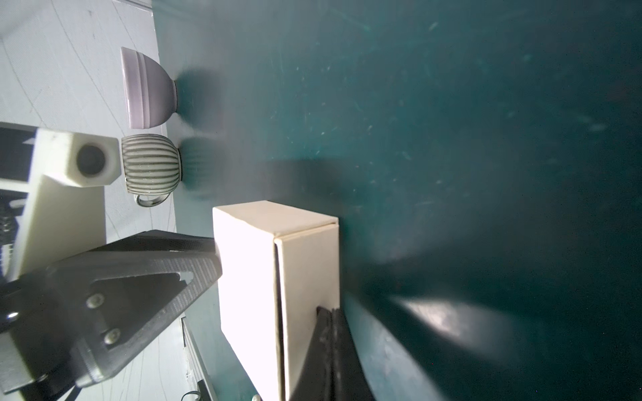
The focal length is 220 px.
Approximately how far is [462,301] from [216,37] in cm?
27.0

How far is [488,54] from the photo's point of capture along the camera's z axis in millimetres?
62

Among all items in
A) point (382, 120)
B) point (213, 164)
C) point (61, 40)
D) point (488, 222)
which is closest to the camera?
point (488, 222)

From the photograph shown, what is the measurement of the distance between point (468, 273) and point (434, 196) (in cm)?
2.5

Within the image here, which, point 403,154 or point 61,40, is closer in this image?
point 403,154

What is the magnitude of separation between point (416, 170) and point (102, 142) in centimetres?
20.3

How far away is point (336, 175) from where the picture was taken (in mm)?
109

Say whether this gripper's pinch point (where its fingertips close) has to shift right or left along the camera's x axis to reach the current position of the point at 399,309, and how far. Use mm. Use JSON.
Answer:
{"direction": "right", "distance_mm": 29}

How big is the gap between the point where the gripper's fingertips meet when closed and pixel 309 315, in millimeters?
8

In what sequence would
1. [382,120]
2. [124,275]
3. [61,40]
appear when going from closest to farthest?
[382,120] → [124,275] → [61,40]

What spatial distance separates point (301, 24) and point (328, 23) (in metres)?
0.02

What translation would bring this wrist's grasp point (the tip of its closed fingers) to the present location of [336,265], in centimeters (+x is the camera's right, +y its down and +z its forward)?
(0.5, -2.0, 1.2)

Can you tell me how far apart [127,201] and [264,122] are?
543 millimetres

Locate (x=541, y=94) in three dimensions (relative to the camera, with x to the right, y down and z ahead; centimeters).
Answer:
(5.3, -2.3, 5.5)

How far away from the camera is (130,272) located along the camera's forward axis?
0.13 meters

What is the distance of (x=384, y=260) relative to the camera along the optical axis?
0.302ft

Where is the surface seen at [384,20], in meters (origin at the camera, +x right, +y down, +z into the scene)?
(0.022, -0.061, 0.084)

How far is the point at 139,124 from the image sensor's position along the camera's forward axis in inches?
14.38

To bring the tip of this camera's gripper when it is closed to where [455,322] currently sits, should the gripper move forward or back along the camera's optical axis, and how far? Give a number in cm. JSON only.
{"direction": "back", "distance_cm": 2.1}

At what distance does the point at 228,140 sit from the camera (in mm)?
215

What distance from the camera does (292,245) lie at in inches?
3.51

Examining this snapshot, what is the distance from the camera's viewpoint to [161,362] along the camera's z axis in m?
0.60

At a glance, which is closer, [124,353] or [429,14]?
[429,14]

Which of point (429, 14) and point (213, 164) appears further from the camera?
point (213, 164)

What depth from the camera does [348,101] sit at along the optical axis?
0.10m

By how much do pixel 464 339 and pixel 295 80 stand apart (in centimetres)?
13.4

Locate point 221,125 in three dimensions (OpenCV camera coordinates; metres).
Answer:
(-0.105, -0.067, 0.228)
